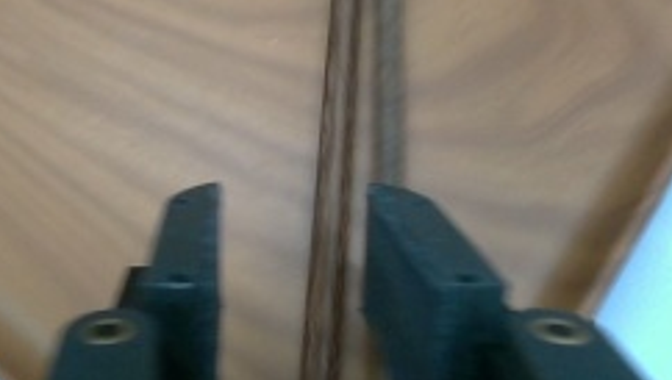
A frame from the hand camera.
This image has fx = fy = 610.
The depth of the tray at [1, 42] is 15.7 cm.
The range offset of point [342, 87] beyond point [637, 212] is 2.2 cm.
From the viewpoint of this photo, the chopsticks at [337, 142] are 14.5 cm away.
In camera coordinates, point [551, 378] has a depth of 6.4 cm.
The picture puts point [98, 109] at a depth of 15.0 cm.
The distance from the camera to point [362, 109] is 14.8 cm.
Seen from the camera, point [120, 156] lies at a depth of 14.5 cm.
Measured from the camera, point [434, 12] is 15.6 cm away.
